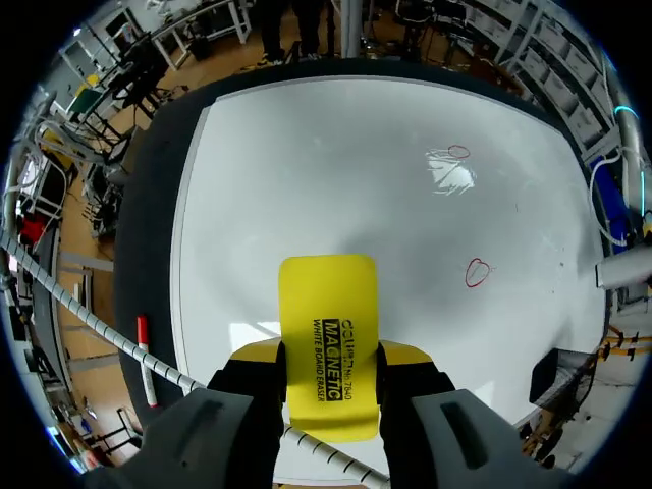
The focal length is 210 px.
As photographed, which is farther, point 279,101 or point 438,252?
point 279,101

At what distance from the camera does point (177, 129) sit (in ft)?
0.84

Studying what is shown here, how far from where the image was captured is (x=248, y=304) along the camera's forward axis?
0.644 feet

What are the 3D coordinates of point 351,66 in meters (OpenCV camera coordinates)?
(0.035, -0.315, 0.270)

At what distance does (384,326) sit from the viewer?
0.19 metres

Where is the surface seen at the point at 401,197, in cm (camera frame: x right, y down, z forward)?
(7.4, -5.5, 21.4)

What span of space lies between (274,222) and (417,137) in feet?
0.67

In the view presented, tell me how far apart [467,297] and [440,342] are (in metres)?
0.06

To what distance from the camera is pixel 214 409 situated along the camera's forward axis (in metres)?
0.04

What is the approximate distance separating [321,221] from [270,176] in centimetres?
7.9

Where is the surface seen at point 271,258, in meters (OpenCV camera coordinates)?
(-0.059, 0.009, 0.205)

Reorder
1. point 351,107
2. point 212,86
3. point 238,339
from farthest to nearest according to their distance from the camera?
point 212,86
point 351,107
point 238,339

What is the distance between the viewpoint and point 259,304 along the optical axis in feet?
0.64

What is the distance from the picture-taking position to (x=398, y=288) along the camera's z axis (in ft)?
0.64

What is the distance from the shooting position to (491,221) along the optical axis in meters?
0.21

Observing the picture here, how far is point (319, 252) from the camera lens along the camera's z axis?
0.672 feet

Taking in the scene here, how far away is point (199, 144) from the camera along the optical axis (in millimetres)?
240

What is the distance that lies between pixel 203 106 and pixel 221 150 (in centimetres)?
14.6

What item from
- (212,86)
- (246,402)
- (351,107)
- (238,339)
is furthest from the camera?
(212,86)

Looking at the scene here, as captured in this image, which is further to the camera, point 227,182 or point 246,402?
point 227,182

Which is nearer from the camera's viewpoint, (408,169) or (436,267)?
(436,267)

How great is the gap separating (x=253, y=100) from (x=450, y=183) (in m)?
0.30

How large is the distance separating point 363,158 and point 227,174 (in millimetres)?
161
